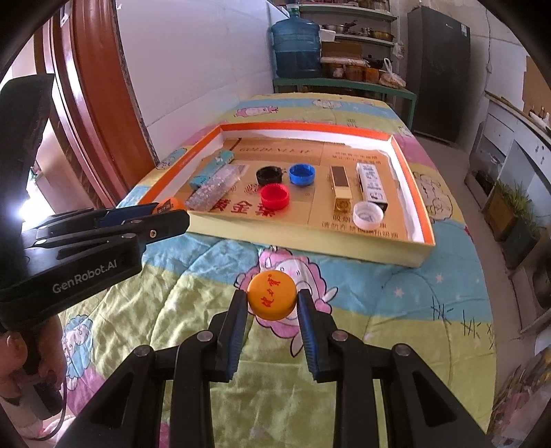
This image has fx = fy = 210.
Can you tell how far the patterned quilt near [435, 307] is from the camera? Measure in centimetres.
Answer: 13.3
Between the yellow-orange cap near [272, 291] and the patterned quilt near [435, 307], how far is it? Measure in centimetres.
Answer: 14.0
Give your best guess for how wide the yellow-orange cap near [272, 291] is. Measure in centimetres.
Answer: 2.8
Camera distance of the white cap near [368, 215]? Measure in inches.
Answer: 7.6
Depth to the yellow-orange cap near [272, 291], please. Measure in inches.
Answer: 4.7
